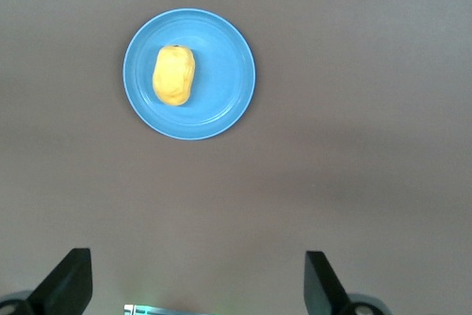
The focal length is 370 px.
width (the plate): 0.200 m
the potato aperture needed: 0.056 m
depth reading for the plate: 0.567 m
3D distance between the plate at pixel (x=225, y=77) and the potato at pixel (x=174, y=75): 0.087 m
